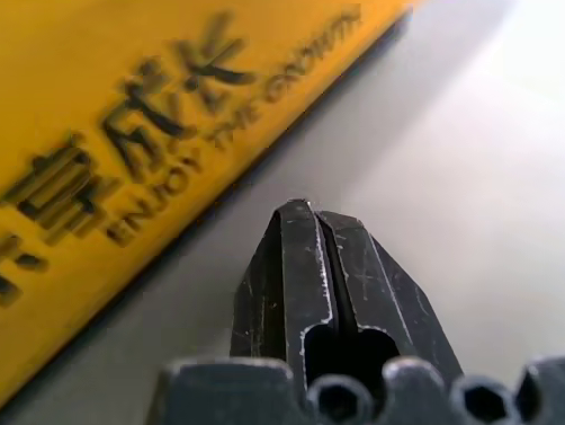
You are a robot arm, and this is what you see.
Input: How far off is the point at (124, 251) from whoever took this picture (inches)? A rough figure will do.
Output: About 3 in
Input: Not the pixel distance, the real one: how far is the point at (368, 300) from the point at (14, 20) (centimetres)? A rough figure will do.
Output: About 6 cm
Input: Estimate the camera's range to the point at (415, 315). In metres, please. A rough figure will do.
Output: About 0.06 m
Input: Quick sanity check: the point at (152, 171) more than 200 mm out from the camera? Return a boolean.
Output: False
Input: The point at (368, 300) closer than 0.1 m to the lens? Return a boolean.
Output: True
